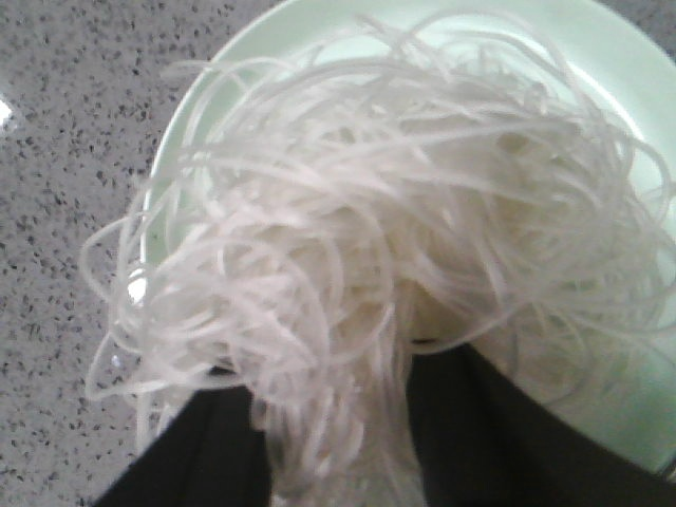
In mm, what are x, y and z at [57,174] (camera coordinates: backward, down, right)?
(-192, -24, -101)

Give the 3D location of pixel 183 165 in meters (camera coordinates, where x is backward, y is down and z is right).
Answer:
(-0.168, -0.025, -0.049)

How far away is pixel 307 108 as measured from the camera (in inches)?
5.01

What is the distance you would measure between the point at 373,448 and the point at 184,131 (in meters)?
0.123

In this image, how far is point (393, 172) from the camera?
11.3cm

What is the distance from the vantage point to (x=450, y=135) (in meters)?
0.114

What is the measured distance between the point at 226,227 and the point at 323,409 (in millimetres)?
46

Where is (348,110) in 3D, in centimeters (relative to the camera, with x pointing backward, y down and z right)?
(-12.3, -3.1, 0.3)

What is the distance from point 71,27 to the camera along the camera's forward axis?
0.199 m

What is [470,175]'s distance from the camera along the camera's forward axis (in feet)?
0.383

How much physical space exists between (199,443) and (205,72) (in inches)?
5.27

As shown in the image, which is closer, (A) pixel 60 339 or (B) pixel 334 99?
(B) pixel 334 99

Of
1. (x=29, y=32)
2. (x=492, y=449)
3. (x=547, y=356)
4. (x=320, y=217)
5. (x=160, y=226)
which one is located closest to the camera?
(x=492, y=449)

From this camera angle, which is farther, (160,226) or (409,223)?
(160,226)

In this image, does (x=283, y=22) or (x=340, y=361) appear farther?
(x=283, y=22)

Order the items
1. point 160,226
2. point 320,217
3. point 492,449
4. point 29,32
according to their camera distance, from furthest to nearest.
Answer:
point 29,32
point 160,226
point 320,217
point 492,449

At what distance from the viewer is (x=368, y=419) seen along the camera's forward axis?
109 millimetres

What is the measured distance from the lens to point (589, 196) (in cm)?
13.2

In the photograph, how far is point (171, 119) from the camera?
19.2 centimetres

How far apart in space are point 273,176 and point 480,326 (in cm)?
5.6

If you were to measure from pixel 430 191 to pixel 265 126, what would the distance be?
0.147ft

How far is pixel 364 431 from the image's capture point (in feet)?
0.356
